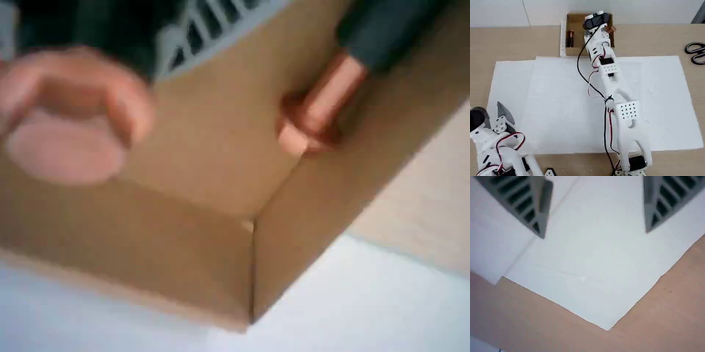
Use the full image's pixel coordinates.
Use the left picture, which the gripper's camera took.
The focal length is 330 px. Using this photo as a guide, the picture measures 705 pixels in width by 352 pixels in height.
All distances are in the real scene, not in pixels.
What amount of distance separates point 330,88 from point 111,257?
12.1 cm

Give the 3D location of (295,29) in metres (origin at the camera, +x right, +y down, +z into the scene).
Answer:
(0.027, -0.058, 0.138)

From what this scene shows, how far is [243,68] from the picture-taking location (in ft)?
0.490

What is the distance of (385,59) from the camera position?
12.1 centimetres

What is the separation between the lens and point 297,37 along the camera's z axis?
0.140m

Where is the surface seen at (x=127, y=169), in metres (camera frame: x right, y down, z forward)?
(-0.059, -0.001, 0.190)

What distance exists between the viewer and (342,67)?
12.7 centimetres

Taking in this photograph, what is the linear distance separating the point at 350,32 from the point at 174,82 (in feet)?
0.258

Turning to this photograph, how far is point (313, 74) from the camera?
14.8 centimetres

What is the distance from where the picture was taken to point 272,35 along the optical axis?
0.461ft

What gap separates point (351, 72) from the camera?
0.127m

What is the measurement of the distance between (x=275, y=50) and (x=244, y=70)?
1.6 cm

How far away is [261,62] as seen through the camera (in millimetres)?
147
